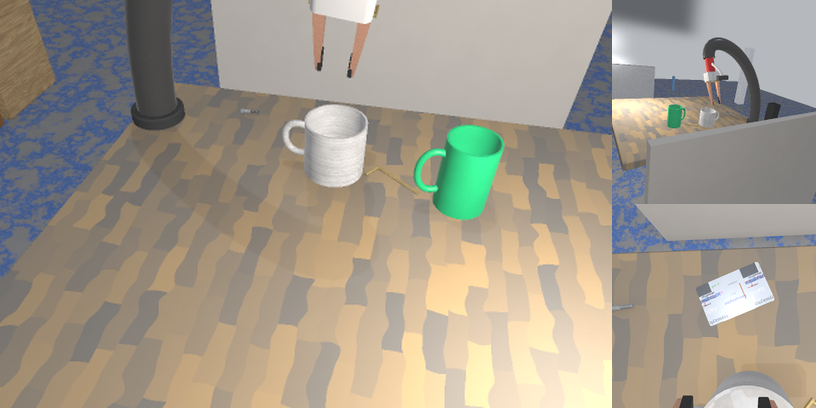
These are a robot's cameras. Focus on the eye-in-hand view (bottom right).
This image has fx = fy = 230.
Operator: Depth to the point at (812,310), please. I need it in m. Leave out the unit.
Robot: 0.269
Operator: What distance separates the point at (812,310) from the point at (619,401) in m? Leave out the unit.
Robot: 0.262
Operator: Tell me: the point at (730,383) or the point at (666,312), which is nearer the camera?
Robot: point at (730,383)
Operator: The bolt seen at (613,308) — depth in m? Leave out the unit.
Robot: 0.304
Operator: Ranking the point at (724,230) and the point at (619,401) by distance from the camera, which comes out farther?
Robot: point at (724,230)
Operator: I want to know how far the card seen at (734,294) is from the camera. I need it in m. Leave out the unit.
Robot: 0.286
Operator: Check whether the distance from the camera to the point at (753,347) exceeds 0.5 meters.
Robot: Nope.
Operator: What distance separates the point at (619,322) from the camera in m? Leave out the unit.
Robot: 0.307
